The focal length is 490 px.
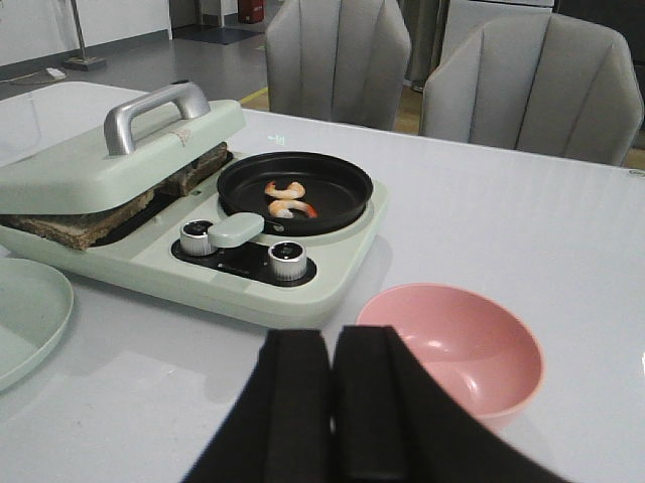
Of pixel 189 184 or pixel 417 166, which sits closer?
pixel 189 184

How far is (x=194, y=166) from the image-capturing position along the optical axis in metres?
0.53

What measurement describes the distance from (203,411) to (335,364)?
0.30 metres

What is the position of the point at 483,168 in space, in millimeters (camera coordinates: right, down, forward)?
(255, -96, 776)

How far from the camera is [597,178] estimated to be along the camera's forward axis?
2.472 ft

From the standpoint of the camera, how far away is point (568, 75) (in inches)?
46.04

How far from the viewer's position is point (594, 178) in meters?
0.76

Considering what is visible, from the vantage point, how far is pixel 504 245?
1.911 feet

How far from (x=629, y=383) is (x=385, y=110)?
1.42m

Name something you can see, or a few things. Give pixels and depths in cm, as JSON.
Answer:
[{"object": "shrimp", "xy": [281, 210], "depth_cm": 49.1}, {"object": "pink bowl", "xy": [454, 348], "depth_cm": 39.6}, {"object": "small black pan", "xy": [343, 196], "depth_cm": 54.3}]

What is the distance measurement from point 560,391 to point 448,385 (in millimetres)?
96

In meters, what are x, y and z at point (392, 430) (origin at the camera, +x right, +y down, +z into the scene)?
(0.011, 0.031, 0.077)

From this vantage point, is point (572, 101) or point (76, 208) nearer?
point (76, 208)

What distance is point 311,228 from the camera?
0.46m

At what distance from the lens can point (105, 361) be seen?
402 mm

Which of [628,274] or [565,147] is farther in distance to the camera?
[565,147]

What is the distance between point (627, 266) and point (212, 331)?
45.5cm

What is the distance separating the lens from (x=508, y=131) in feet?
4.15
